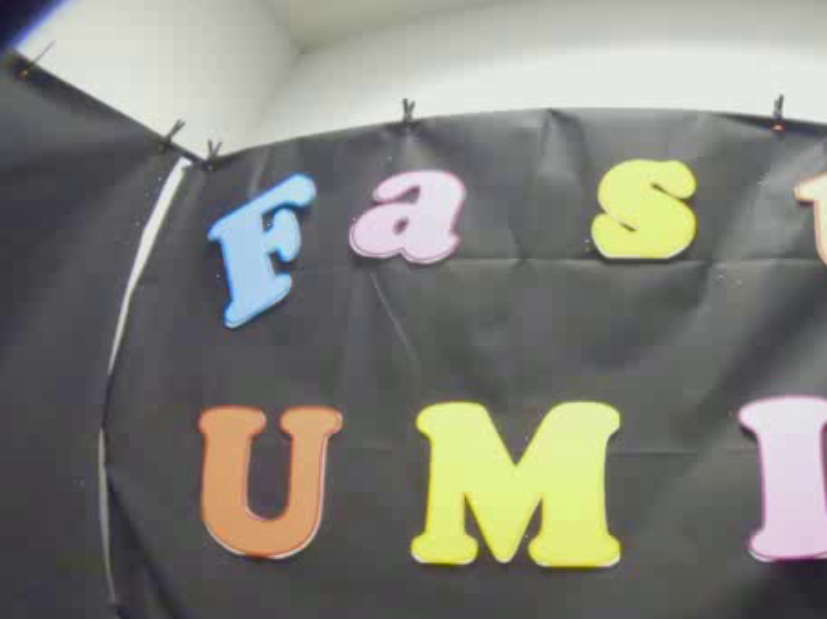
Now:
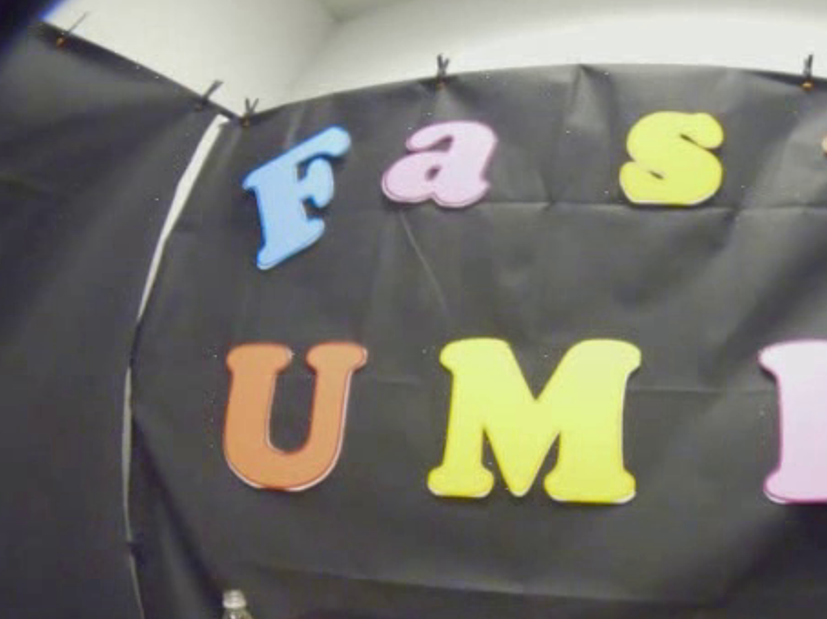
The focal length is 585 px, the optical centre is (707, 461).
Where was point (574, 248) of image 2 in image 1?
[548, 306]
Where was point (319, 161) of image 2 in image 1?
[284, 211]
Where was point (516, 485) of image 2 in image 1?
[501, 551]
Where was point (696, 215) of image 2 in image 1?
[670, 269]
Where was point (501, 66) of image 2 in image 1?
[469, 110]
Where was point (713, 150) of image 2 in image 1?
[685, 200]
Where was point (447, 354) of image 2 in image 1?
[423, 418]
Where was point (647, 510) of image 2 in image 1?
[633, 572]
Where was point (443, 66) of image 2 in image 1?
[408, 110]
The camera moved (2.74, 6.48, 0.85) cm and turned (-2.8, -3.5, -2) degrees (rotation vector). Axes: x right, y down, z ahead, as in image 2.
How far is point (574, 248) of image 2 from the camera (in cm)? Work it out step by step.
Same point in image 1: (548, 306)
Lens distortion: too large to triangulate
Depth: about 95.9 cm
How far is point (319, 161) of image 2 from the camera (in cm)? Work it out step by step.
Same point in image 1: (284, 211)
Lens distortion: too large to triangulate
Depth: about 86.5 cm
